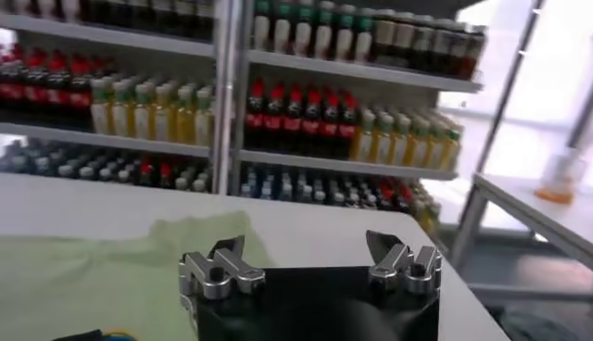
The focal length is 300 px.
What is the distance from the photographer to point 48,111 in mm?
1064

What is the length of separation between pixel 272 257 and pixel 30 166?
3.930 feet

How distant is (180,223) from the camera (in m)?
0.52

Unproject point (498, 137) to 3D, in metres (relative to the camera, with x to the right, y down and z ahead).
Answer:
(1.125, -0.193, 1.699)

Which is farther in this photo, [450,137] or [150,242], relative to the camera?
[450,137]

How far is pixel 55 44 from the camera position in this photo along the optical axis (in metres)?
1.16

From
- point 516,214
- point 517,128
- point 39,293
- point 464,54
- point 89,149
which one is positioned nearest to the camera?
point 39,293

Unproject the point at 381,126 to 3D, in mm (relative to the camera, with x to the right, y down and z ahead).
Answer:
(308, -171, 1144)

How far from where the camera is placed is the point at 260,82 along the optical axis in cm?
107.7

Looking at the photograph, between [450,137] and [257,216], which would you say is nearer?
[257,216]

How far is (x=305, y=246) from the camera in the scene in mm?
522

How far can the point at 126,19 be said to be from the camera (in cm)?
104.7

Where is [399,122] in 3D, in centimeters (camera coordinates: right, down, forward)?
(37.9, -18.5, 114.6)

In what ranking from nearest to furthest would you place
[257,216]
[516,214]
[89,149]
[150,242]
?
[150,242]
[257,216]
[516,214]
[89,149]

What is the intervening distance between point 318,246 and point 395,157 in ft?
2.46

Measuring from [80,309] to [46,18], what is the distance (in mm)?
1115

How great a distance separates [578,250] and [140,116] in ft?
4.45

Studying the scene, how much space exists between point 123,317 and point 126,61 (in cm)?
119.8

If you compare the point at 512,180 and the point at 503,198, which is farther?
the point at 512,180

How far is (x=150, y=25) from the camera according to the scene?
1054 millimetres

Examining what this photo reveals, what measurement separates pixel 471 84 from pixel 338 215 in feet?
2.61

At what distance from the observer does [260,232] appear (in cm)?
53.7

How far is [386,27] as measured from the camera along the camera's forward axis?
1010 millimetres
